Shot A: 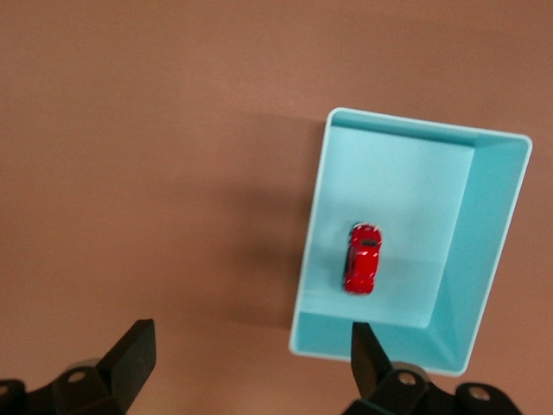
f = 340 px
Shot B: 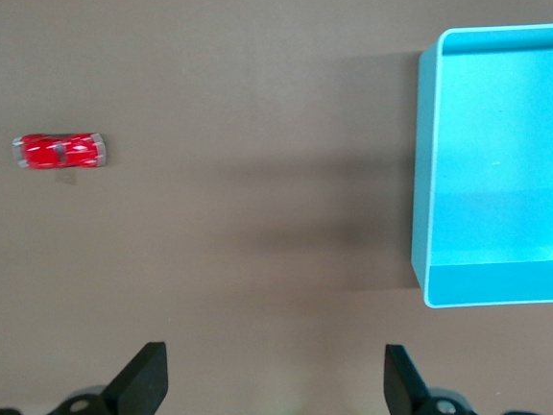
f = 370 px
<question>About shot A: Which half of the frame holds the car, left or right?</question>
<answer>right</answer>
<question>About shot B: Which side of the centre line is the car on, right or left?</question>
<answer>left</answer>
